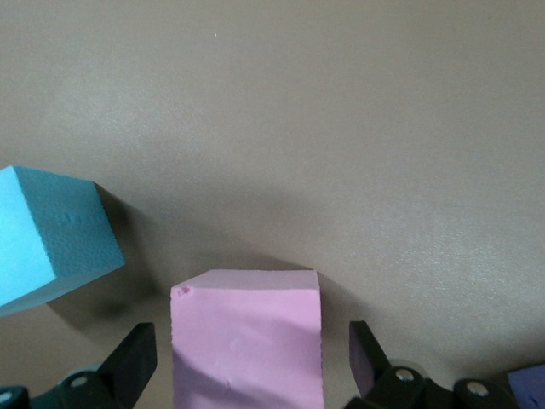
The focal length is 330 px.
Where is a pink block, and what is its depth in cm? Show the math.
Location: (247, 327)
Edge pixels: (172, 339), (320, 339)
Size in the image = 320 - 172 = 148 px
Physical size: about 6.2 cm
Depth = focal length * physical size / size in the image = 330 * 6.2 / 148 = 13.8 cm
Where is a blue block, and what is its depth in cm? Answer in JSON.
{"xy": [60, 246], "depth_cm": 15.9}
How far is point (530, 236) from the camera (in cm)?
18.0
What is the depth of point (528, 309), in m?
0.178
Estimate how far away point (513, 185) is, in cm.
18.3
